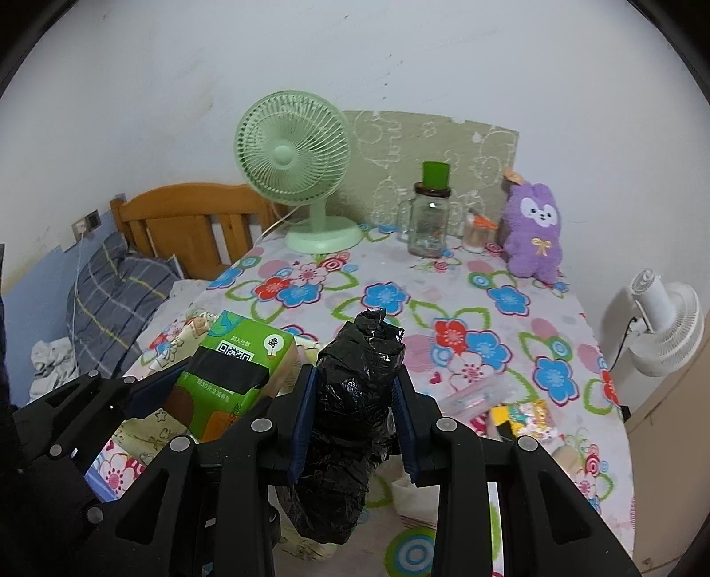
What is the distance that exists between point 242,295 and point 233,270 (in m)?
0.10

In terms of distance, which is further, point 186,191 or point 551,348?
point 186,191

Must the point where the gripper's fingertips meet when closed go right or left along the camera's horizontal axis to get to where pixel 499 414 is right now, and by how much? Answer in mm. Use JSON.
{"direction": "right", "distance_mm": 149}

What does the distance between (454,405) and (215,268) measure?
0.92 meters

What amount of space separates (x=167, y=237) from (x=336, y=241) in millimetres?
766

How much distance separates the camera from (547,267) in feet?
1.46

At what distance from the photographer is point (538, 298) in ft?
1.39

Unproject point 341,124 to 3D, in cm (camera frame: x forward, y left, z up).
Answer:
(36.9, 1.8, 28.6)

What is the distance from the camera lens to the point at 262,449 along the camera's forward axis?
7.1cm

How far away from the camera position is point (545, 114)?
0.37 meters

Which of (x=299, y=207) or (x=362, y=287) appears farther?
(x=299, y=207)

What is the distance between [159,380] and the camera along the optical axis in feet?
0.38

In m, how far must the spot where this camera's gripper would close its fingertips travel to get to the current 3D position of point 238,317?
0.07

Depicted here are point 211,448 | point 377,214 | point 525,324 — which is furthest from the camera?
point 377,214

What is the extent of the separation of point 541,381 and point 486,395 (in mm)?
110

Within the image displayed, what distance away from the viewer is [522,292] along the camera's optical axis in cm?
43.9

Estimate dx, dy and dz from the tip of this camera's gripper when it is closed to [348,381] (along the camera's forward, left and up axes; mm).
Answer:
(-24, 3, 6)

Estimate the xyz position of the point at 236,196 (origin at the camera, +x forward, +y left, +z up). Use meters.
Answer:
(0.685, 0.329, 0.305)

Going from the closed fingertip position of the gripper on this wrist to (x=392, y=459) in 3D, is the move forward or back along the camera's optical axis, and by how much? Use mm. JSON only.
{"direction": "forward", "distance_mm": 103}

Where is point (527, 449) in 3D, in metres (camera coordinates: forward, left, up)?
(0.060, -0.052, -0.043)

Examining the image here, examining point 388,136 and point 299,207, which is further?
point 299,207

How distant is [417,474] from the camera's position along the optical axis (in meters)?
0.06

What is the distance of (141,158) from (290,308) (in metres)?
0.96

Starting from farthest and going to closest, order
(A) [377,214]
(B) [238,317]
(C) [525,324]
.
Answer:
1. (A) [377,214]
2. (C) [525,324]
3. (B) [238,317]

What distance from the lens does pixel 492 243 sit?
59.7 centimetres

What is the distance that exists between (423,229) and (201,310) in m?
0.43

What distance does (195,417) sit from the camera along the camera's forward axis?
0.367 feet
